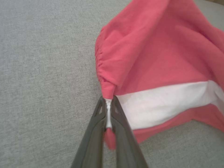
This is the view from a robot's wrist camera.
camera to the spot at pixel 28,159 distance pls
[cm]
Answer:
Approx. 9.2 centimetres
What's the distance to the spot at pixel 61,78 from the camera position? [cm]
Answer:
Approx. 13.0 centimetres
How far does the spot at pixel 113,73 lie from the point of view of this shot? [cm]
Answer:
Approx. 9.1 centimetres
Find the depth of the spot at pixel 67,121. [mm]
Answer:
Approx. 112 millimetres
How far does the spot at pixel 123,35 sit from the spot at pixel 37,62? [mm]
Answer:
Approx. 104 millimetres
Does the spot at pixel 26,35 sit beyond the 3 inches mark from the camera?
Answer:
Yep
